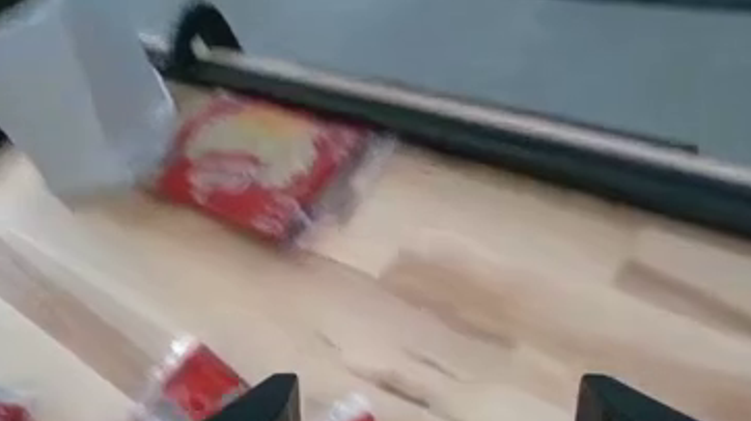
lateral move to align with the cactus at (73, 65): left 21.5 cm
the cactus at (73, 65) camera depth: 44.4 cm
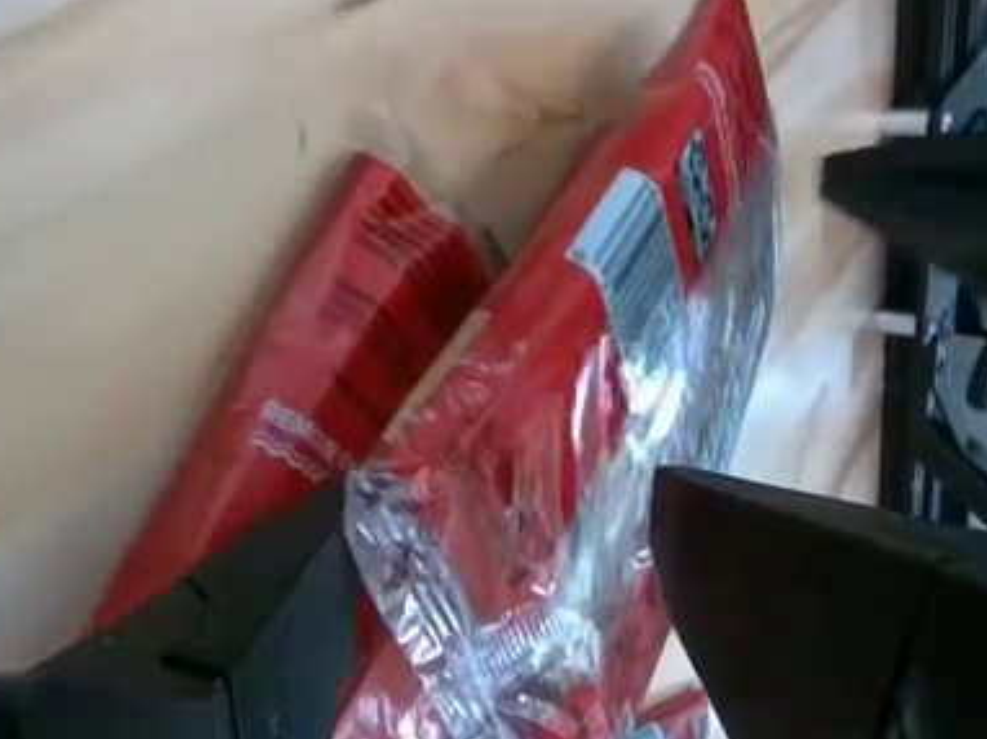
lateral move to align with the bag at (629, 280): right 2.8 cm
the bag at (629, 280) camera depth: 15.9 cm
